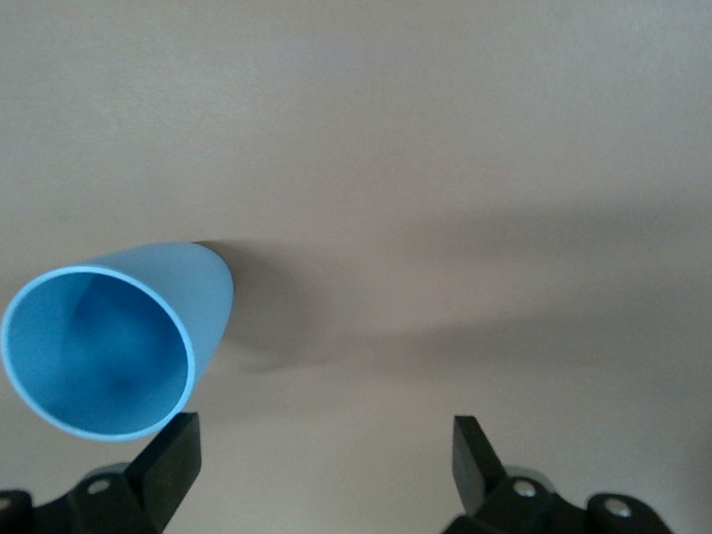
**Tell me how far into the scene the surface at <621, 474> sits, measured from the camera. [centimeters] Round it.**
~31 cm

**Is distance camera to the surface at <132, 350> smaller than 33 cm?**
yes

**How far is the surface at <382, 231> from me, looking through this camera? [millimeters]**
~265 mm

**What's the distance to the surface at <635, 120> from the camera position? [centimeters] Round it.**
~24 cm

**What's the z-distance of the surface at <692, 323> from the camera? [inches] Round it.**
~11 in

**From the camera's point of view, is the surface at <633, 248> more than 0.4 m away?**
no

